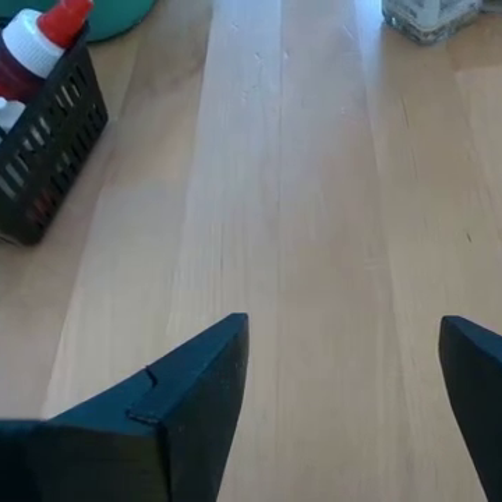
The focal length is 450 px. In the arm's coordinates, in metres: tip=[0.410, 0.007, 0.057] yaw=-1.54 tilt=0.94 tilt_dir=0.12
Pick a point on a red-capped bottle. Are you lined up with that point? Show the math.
Red-capped bottle: pixel (4, 70)
Spot straight below the gripper: (352, 405)
Error right in the picture ≈ -0.146 m
Error up in the picture ≈ 0.139 m
Picture right, in the arm's axes = (cos(yaw), sin(yaw)) = (cos(-1.54), sin(-1.54)) = (0.031, -1.000)
Picture up, in the arm's axes = (-sin(yaw), cos(yaw)) = (1.000, 0.031)
Move = error right * picture right + error up * picture up = -0.146 * (0.031, -1.000) + 0.139 * (1.000, 0.031) = (0.134, 0.150) m
Goal = tip + move = (0.410, 0.007) + (0.134, 0.150) = (0.544, 0.157) m
Length of the move = sqrt(0.134^2 + 0.150^2) = 0.201 m
Lined up (within 0.02 m)? 0.201 >= 0.02, so no
